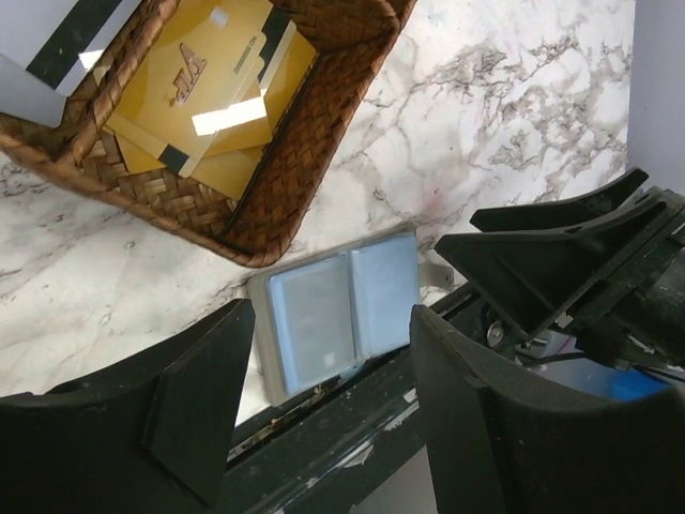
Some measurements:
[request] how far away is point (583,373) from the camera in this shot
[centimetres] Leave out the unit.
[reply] 65
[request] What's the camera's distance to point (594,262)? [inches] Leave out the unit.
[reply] 9
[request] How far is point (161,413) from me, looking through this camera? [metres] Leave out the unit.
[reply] 0.07
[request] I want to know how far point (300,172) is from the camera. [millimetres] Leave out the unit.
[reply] 226
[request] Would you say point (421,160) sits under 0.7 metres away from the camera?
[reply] Yep.
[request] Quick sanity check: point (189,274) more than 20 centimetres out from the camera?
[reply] Yep.
